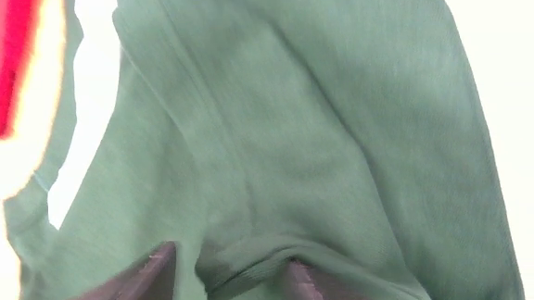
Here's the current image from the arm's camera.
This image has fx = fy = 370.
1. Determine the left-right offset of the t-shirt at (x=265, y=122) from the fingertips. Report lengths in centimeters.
1.7 cm right.
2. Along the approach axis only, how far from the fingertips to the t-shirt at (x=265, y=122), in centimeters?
Approx. 4.8 cm.
